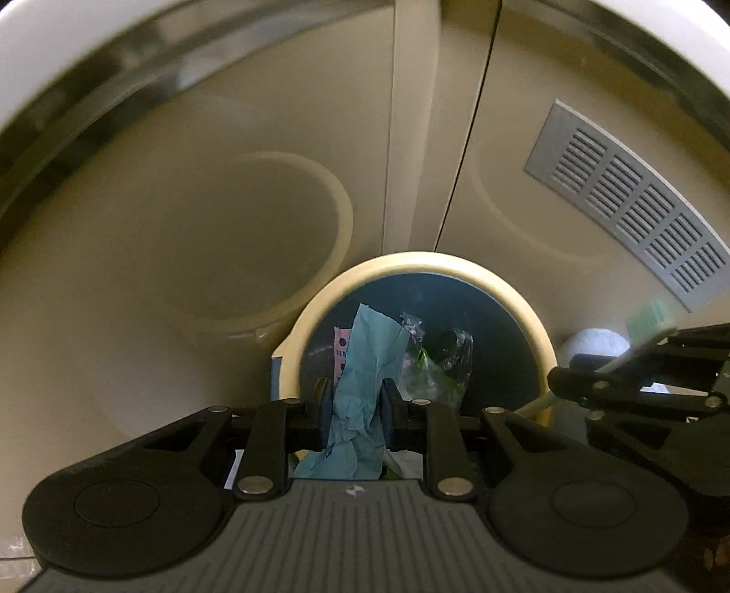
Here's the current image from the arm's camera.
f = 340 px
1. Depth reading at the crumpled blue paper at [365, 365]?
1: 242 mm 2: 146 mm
2
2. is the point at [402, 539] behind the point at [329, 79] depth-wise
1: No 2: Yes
1
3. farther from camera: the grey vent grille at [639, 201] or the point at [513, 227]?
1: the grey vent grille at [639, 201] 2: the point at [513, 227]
2
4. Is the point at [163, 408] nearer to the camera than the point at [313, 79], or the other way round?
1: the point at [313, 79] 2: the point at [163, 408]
1
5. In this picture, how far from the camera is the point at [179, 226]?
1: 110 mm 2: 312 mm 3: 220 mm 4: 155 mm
4
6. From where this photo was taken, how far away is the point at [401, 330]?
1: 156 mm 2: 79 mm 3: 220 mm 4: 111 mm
1
